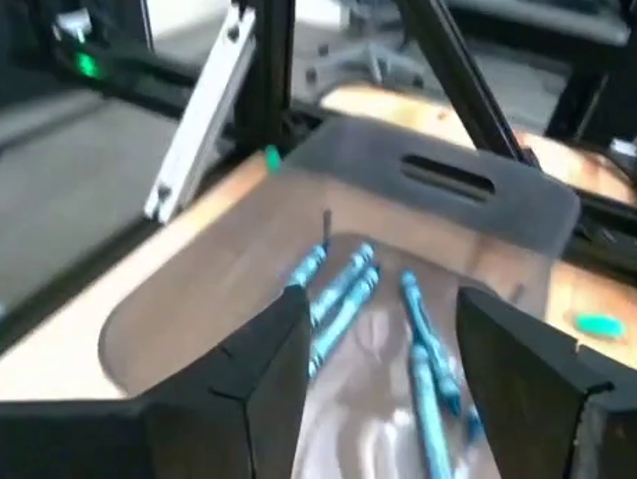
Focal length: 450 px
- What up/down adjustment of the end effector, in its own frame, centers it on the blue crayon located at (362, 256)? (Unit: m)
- Shift 0.058 metres down.
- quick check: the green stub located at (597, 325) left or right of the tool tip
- Right for the green stub located at (597, 325).
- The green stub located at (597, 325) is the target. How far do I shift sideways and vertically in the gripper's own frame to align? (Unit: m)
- Shift 0.136 metres right and 0.091 metres down.
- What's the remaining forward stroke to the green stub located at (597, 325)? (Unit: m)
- 0.132 metres in the pointing direction.
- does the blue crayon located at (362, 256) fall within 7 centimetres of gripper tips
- no
